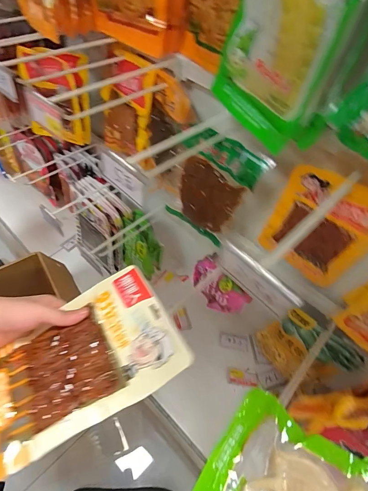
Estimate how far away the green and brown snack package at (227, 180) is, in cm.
54.4
